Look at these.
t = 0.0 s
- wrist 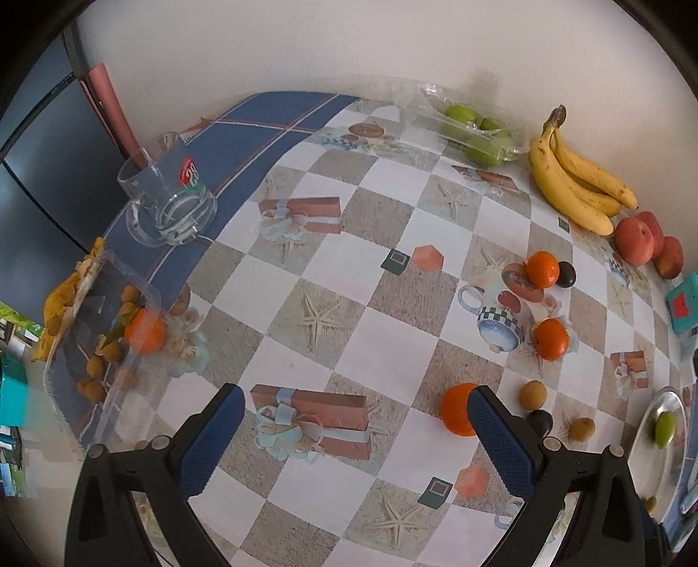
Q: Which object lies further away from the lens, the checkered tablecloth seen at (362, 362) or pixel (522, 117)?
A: pixel (522, 117)
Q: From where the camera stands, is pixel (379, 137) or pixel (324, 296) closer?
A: pixel (324, 296)
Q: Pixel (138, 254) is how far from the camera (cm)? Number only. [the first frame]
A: 26.5
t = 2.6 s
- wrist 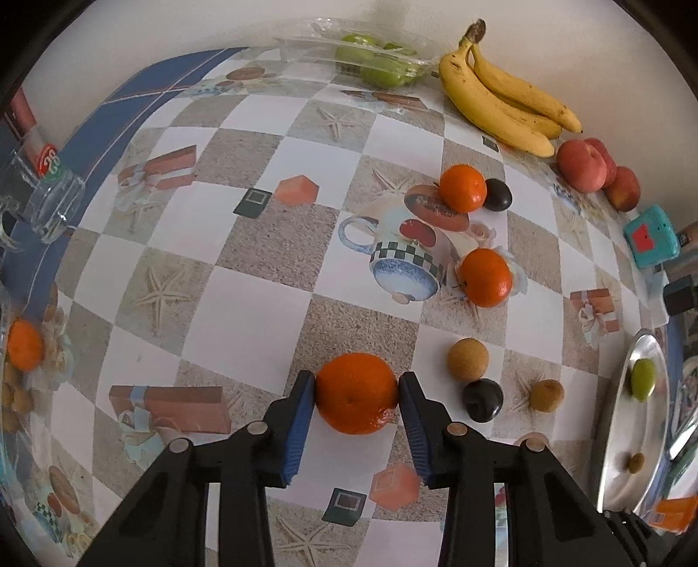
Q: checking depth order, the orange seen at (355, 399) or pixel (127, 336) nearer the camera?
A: orange seen at (355, 399)
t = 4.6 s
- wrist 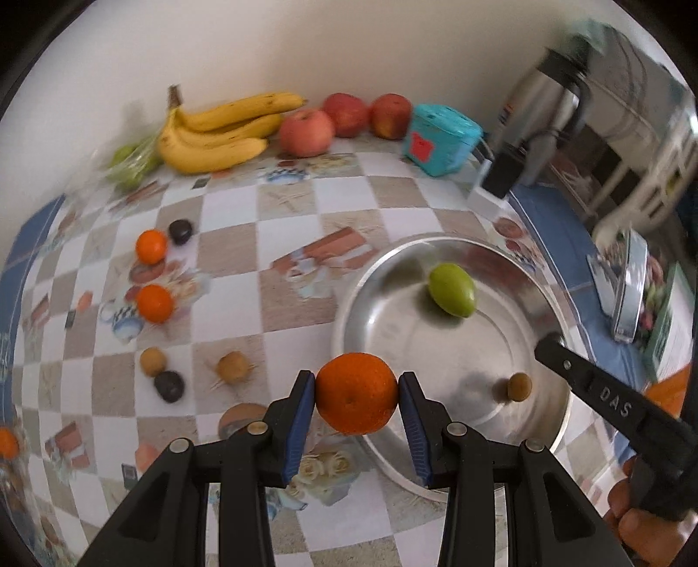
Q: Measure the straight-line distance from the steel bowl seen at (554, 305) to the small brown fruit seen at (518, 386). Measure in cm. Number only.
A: 10.1
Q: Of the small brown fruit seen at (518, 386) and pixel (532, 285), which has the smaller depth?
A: small brown fruit seen at (518, 386)
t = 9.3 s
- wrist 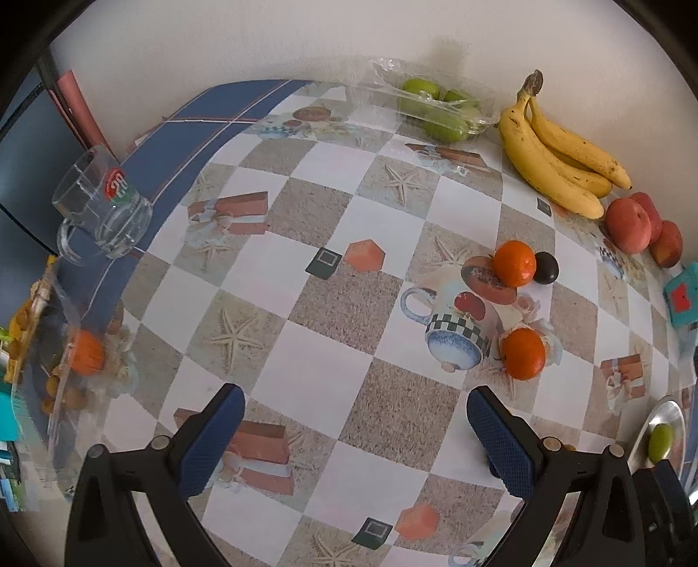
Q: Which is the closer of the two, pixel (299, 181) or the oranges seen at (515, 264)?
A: oranges seen at (515, 264)
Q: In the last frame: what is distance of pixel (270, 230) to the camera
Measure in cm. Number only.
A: 21.6
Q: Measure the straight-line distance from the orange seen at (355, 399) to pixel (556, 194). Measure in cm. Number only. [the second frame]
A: 30.3
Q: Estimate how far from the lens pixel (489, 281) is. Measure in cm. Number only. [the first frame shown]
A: 23.4
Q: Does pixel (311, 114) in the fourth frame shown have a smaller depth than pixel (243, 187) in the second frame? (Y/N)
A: N
